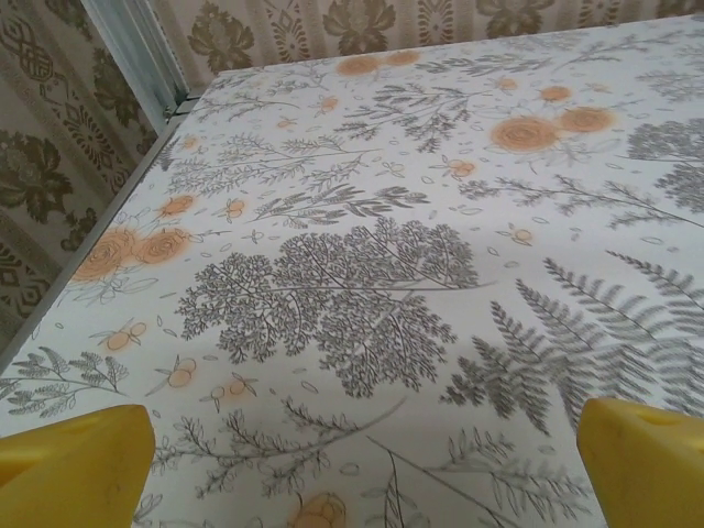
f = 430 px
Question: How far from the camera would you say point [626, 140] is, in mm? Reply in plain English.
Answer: The range from the camera to point [626, 140] is 257 mm.

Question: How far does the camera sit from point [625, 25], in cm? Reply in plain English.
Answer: Point [625, 25] appears at a camera distance of 35.4 cm.

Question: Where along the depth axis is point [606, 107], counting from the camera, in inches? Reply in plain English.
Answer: The camera sees point [606, 107] at a depth of 11.1 in.

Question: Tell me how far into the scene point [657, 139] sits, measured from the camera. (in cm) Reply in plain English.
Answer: Relative to the camera, point [657, 139] sits at a depth of 25.2 cm.

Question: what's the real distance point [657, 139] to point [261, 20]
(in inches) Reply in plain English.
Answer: Straight-line distance, point [657, 139] to point [261, 20]: 13.9 in.

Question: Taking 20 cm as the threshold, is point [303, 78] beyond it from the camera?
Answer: yes

